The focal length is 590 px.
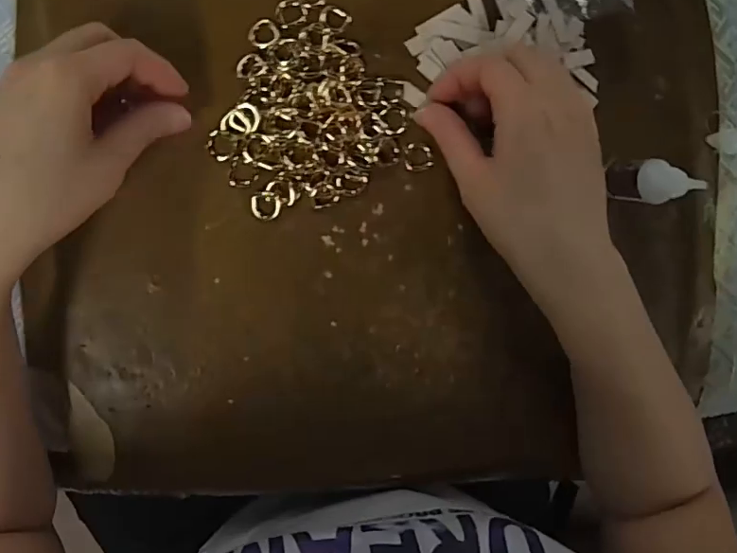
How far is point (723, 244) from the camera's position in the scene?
374 millimetres

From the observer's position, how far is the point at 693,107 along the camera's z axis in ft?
1.143

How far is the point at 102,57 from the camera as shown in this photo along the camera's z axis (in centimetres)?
21.8

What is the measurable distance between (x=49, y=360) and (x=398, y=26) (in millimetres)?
281

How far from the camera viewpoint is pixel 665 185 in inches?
11.32

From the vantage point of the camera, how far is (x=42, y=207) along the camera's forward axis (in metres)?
0.207

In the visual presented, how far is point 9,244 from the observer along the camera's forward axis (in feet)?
0.675

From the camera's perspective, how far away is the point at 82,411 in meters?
0.312

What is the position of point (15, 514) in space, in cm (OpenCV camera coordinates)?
(-19.2, 14.5, 27.0)

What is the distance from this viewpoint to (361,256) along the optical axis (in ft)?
1.058

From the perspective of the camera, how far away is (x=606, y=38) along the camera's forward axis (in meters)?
0.327

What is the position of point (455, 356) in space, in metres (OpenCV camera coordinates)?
(0.052, 0.047, 0.341)

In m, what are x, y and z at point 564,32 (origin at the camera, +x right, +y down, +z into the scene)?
(0.123, -0.140, 0.316)
